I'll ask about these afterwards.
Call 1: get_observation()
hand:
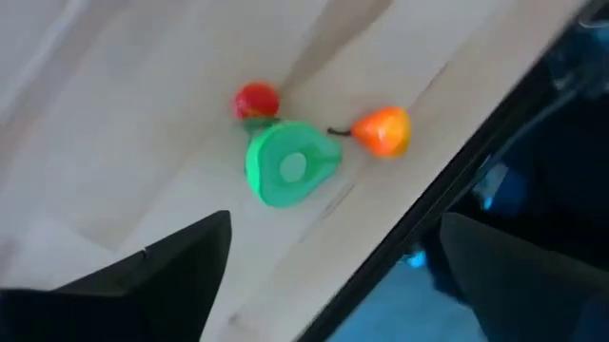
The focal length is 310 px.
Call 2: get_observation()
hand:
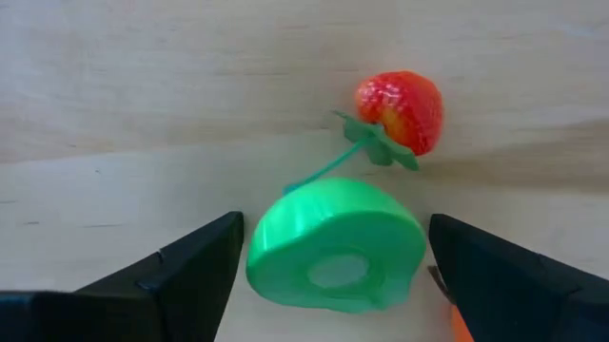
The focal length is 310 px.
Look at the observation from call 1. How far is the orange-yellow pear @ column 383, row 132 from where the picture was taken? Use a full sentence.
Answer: The z-distance from the camera to the orange-yellow pear @ column 383, row 132 is 20cm.
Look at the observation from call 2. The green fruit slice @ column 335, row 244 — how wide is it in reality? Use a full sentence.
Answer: The estimated width of the green fruit slice @ column 335, row 244 is 5cm.
